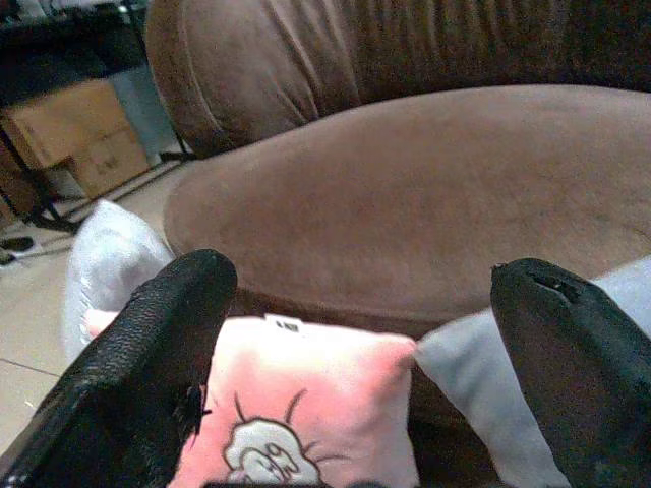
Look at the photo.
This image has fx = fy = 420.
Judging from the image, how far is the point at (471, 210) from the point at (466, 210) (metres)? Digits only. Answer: 0.004
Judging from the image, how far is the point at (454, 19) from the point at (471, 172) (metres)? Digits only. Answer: 0.416
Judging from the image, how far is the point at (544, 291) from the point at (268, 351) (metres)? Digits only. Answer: 0.243
